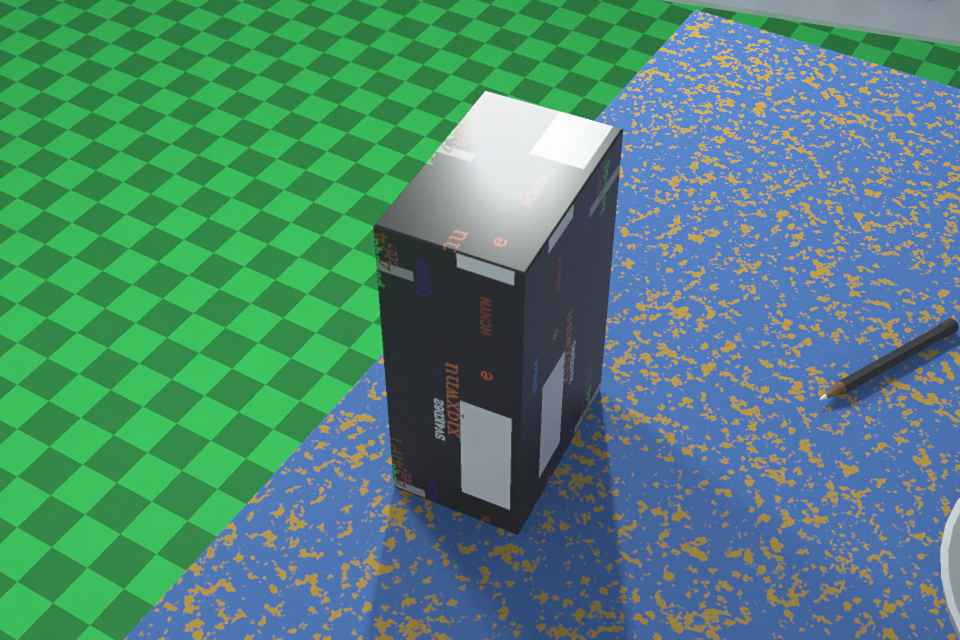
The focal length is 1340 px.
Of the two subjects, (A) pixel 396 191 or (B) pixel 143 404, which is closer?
(B) pixel 143 404

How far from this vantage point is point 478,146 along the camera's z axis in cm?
53.6

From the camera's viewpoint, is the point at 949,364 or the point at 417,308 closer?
the point at 417,308

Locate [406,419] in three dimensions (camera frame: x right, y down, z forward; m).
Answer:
(-0.032, 0.043, 0.574)

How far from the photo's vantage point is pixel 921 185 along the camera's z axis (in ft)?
2.52

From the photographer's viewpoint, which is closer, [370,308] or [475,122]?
[475,122]

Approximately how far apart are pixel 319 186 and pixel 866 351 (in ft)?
3.81

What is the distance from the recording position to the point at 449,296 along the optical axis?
50.9cm

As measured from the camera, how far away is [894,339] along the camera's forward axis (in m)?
0.68

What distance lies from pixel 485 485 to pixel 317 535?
0.08 meters

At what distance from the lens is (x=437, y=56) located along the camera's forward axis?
1.96 metres

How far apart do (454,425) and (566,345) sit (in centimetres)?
5.9

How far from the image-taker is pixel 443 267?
0.50 meters

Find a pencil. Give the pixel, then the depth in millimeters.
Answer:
(893, 358), 660 millimeters

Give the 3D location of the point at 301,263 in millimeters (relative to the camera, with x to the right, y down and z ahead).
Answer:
(-219, -69, 1641)

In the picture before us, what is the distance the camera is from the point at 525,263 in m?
0.49

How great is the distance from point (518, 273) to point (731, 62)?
1.406ft

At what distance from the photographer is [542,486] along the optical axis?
60.7 centimetres
